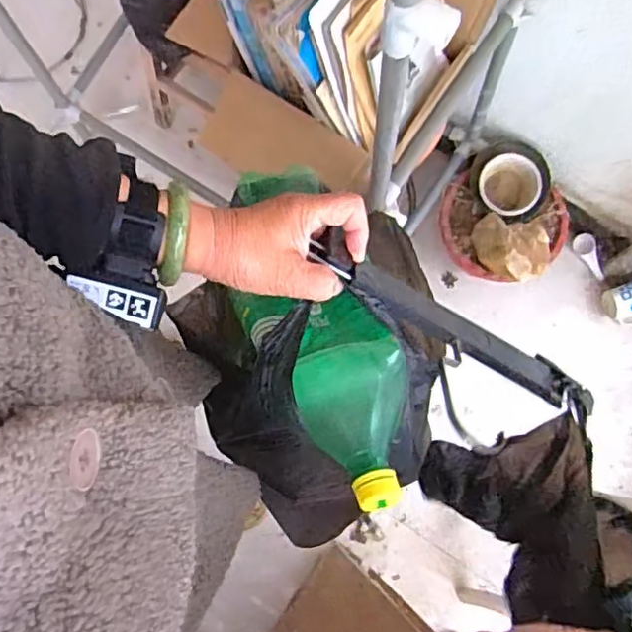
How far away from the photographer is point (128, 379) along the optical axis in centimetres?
27.5

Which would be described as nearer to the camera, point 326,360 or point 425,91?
point 326,360

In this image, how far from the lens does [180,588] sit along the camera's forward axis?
270 mm

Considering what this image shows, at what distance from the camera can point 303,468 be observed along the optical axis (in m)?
0.511

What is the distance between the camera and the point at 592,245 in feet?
4.502

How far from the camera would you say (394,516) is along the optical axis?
1.228 meters

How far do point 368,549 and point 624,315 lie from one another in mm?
740

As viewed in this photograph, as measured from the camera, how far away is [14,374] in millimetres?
212

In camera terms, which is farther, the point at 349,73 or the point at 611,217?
the point at 611,217

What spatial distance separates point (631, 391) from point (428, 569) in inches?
22.95

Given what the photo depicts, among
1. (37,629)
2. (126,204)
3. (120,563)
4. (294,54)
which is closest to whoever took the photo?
(37,629)

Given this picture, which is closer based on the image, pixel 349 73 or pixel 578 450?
pixel 578 450

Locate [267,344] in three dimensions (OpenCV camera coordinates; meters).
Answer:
(-0.037, 0.022, 0.449)

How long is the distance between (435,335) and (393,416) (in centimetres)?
8.4

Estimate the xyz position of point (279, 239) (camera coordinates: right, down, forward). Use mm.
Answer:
(-26, -53, 425)

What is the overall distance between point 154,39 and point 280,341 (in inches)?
33.84

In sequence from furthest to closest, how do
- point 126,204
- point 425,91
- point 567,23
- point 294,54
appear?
point 567,23
point 425,91
point 294,54
point 126,204

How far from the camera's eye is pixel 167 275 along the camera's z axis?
16.19 inches

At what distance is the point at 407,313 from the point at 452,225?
33.34 inches

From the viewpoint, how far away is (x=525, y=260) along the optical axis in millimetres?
1130

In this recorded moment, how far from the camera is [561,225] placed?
1231mm

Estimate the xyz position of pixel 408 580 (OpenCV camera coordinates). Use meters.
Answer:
(0.189, 0.540, 1.205)

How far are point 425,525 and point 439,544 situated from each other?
0.047 metres
